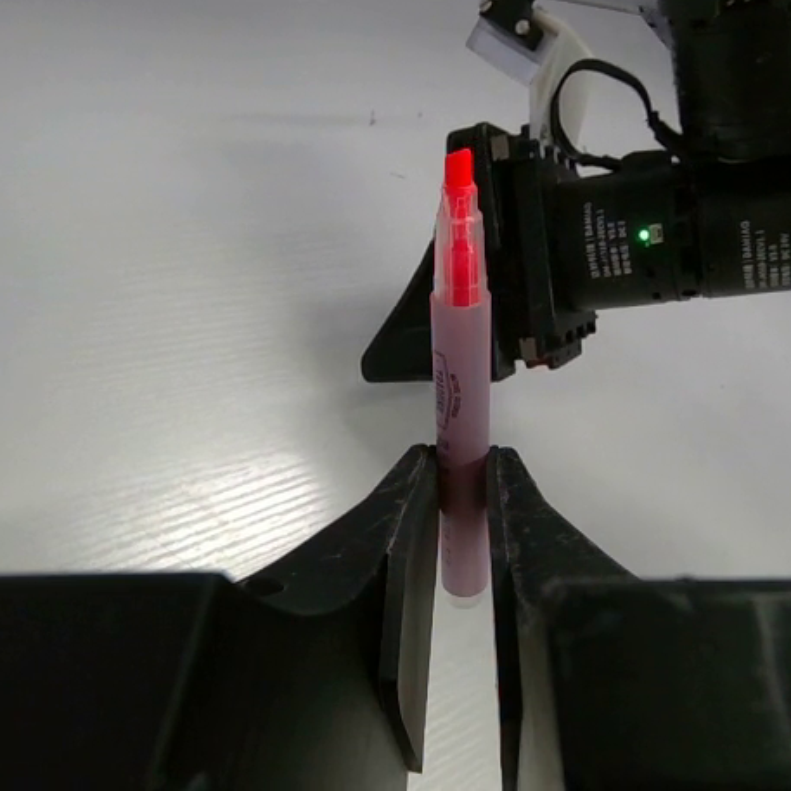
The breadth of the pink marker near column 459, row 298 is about 0.011 m.
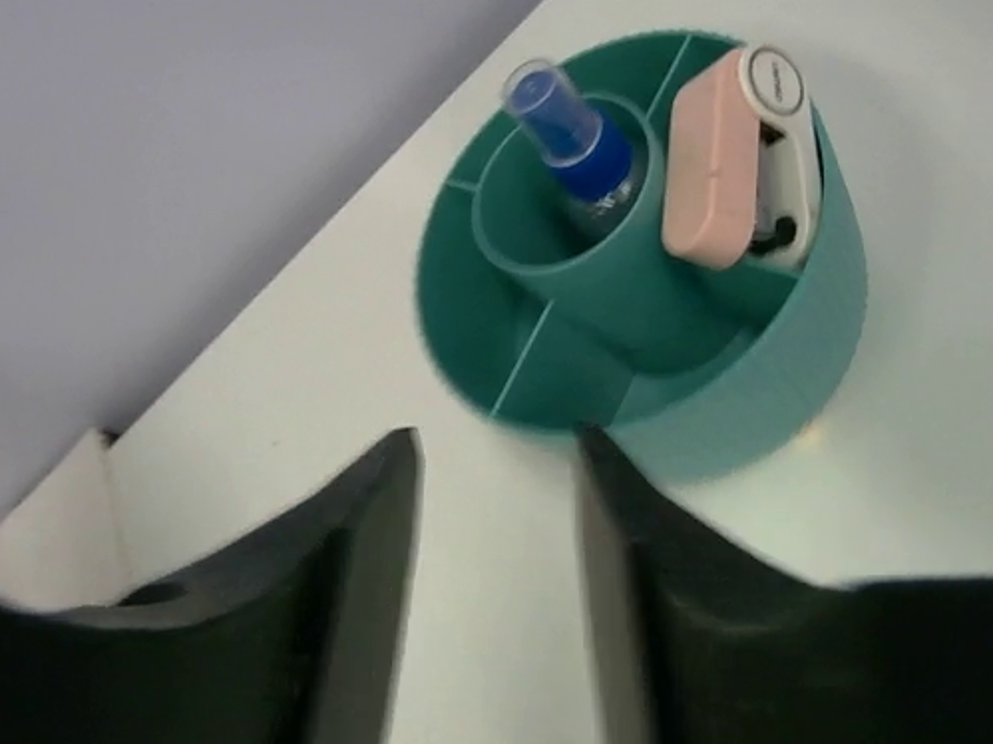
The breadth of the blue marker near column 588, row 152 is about 0.021 m.
